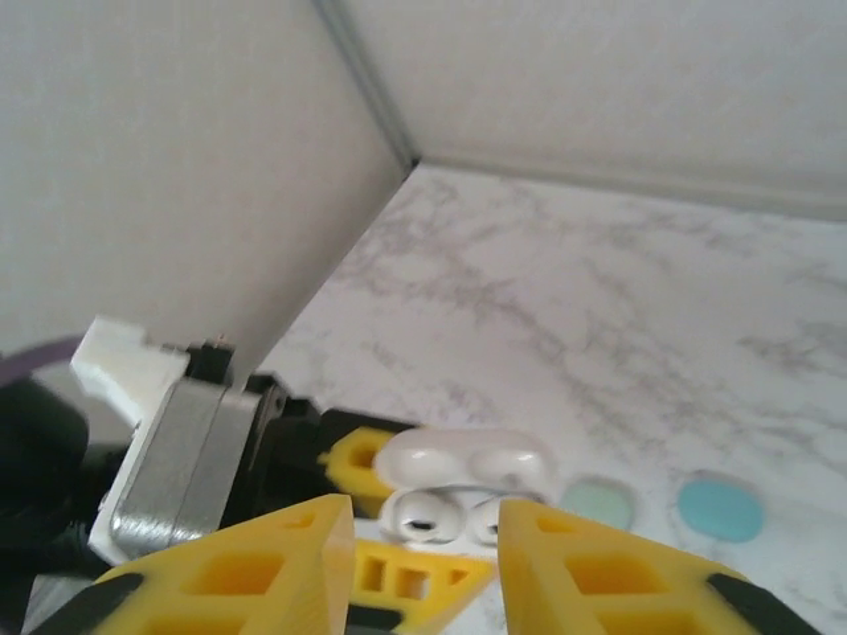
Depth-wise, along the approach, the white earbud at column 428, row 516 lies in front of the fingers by 57 millimetres.
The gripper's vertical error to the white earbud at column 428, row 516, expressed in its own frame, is 59 millimetres down.
